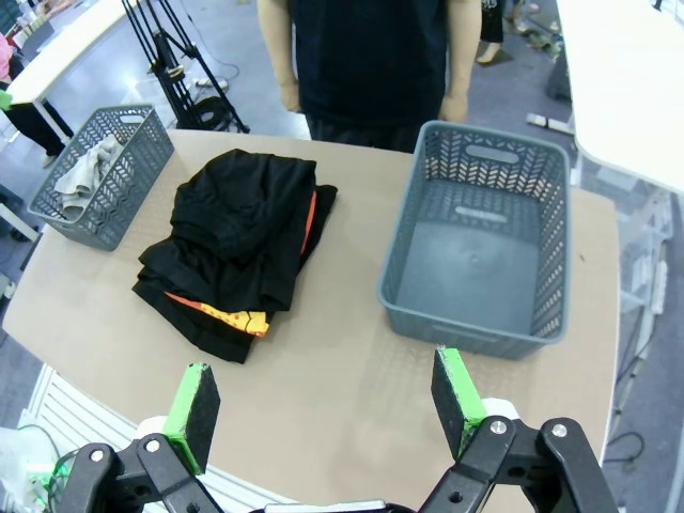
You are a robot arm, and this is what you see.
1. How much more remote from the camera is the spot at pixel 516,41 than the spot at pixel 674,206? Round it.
73 centimeters, approximately.
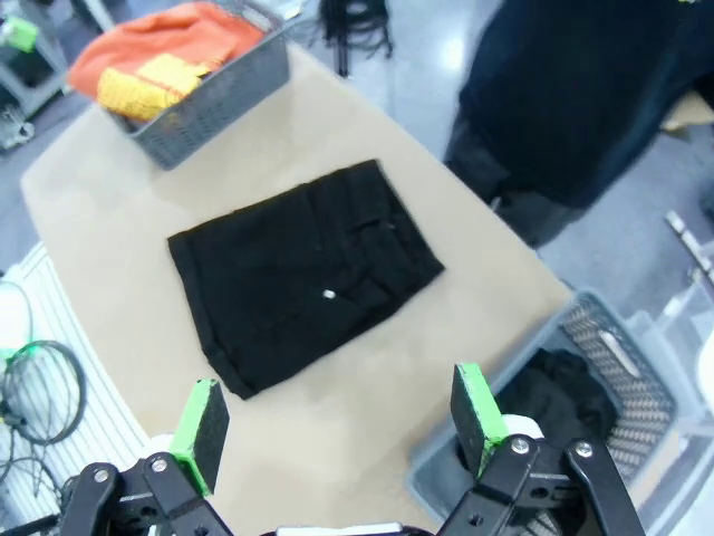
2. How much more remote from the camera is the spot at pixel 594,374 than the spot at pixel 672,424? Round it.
13 centimeters, approximately.
